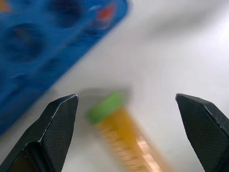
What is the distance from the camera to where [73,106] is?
0.297ft

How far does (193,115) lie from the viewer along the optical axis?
7.9 centimetres

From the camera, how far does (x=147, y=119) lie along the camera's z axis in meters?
0.14

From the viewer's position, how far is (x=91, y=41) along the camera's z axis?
0.14 m

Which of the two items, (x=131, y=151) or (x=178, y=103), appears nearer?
(x=178, y=103)

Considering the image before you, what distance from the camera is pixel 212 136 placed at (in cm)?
6.4

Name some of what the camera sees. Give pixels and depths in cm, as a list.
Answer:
- green cap (107, 105): 10.9 cm

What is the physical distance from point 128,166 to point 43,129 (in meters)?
0.10

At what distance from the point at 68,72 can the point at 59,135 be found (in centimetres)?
8.2

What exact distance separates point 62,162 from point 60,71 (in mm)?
86

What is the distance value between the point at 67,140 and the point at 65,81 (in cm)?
7.3

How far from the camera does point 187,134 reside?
0.09m

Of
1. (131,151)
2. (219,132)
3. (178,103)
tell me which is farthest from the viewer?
(131,151)

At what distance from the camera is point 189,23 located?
0.16m

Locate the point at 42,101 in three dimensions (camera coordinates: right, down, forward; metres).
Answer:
(-0.067, 0.014, 0.133)

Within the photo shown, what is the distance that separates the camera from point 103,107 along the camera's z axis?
4.29 inches

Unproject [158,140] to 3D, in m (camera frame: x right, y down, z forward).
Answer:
(0.041, 0.051, 0.133)

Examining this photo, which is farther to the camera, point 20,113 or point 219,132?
point 20,113
